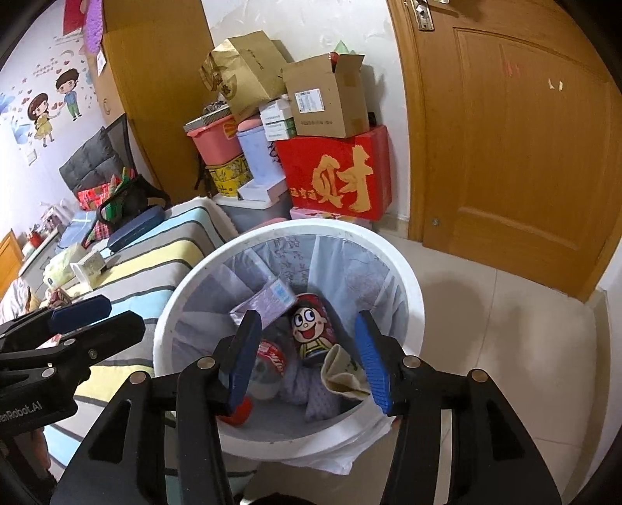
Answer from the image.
Q: distance between the purple carton near (x=268, y=300) and the white lined trash bin near (x=166, y=322)? No need to be exact.
5 inches
Q: distance between the red cartoon can near (x=312, y=326) and the spot at pixel (x=255, y=213)? No need to be exact.
32 inches
Q: distance between the spot at pixel (x=294, y=53) and the spot at pixel (x=350, y=139)? No need to be exact.
18 inches
